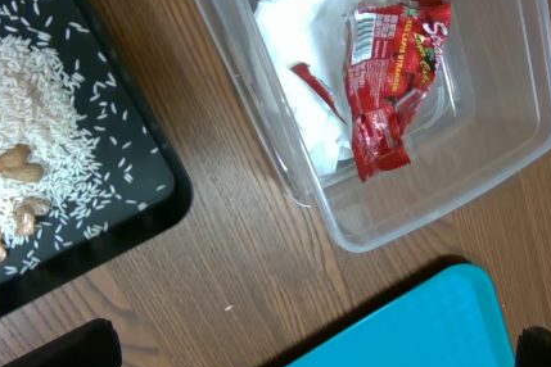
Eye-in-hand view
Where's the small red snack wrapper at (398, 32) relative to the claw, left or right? Right
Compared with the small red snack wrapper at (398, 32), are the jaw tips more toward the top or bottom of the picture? Bottom
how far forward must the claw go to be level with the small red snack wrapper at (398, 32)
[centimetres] 21.6 cm
